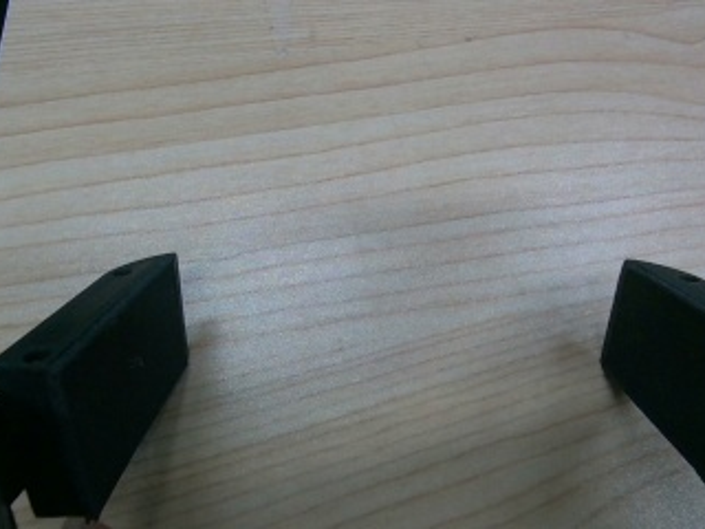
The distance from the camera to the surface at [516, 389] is 121 mm.
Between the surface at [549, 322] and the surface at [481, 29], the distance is 107 mm.
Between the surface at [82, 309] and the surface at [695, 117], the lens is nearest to the surface at [82, 309].
